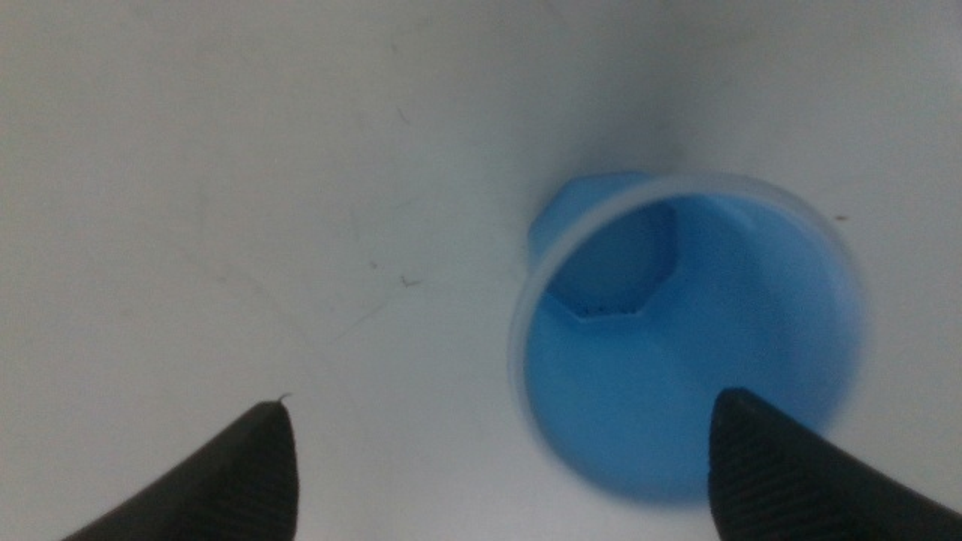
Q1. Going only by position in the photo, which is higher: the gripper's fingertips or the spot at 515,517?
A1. the gripper's fingertips

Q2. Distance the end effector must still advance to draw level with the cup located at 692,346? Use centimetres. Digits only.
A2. 7.8

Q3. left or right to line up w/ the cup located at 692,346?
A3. right

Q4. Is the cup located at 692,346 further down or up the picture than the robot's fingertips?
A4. up

